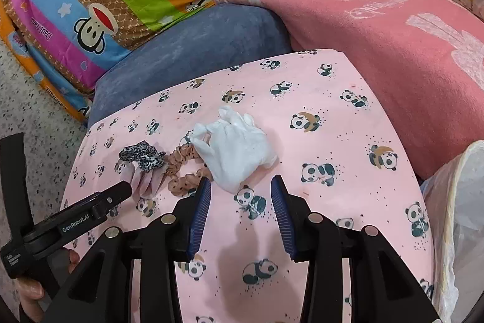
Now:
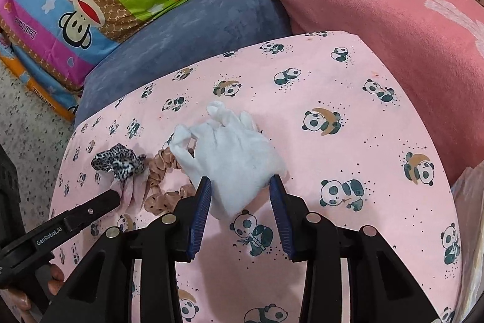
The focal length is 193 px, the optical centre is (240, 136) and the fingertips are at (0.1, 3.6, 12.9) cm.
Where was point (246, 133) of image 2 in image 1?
[248, 129]
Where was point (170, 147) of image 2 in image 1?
[190, 139]
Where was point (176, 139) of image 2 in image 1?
[195, 133]
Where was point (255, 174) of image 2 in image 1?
[254, 158]
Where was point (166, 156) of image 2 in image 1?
[183, 151]
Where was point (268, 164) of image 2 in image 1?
[263, 151]
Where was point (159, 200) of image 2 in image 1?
[181, 180]
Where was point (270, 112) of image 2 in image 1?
[266, 114]
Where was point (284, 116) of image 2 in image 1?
[277, 118]
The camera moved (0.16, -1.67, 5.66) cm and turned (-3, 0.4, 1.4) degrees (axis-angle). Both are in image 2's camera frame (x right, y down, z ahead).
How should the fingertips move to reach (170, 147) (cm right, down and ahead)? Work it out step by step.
Same point in image 1: (190, 139)
Lens distortion: too large to triangulate
Estimated depth ≈ 15.6 cm
Right of the camera ≈ -5.9 cm
Down from the camera ≈ 0.9 cm
Offset = (right, down, depth) − fingertips = (-5.9, 0.9, 15.6) − (0.1, 3.6, 12.9) = (-6.0, -2.7, 2.7) cm
If I closed now, would that point be between the fingertips? no
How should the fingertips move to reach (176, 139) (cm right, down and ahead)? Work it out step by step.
Same point in image 1: (195, 133)
Lens distortion: too large to triangulate
Estimated depth ≈ 15.7 cm
Right of the camera ≈ -5.4 cm
Down from the camera ≈ 0.2 cm
Offset = (right, down, depth) − fingertips = (-5.4, 0.2, 15.7) − (0.1, 3.6, 12.9) = (-5.5, -3.4, 2.8) cm
If I closed now, would that point be between the fingertips? no
